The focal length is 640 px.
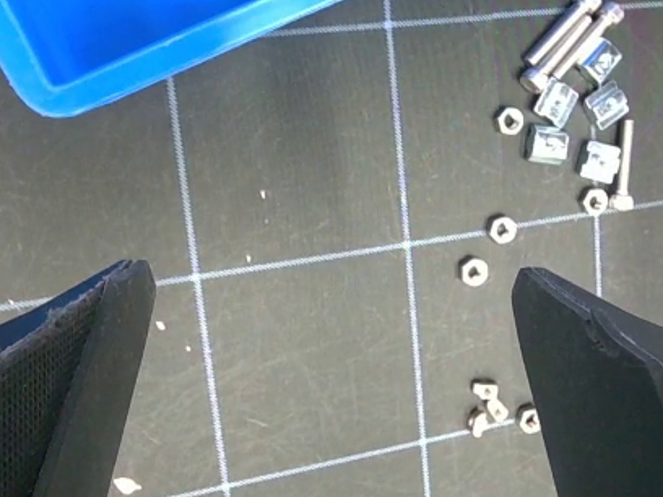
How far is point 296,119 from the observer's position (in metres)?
0.297

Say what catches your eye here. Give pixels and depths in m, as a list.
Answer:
- nuts (556, 104): 0.318 m

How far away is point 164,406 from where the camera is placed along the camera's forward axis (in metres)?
0.312

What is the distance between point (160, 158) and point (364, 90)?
0.101 meters

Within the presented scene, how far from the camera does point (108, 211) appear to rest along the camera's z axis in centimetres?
28.8

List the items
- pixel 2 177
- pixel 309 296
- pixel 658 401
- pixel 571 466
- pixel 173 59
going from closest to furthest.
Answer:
pixel 658 401 → pixel 571 466 → pixel 173 59 → pixel 2 177 → pixel 309 296

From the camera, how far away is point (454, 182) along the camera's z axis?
0.321 metres

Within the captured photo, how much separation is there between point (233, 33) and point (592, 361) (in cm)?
15.1

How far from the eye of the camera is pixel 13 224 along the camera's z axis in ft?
0.920

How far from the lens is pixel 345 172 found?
0.308 m

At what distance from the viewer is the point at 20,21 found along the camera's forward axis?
0.193 metres

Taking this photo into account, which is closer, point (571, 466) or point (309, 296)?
point (571, 466)

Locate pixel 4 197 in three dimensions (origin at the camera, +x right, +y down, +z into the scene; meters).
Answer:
(-0.142, -0.022, 0.277)

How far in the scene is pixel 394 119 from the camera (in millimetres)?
308

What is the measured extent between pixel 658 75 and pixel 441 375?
0.200 meters

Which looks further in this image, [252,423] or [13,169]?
[252,423]

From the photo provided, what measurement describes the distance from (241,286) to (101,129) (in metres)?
0.096

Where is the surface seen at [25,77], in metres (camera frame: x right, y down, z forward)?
(-0.094, -0.053, 0.193)
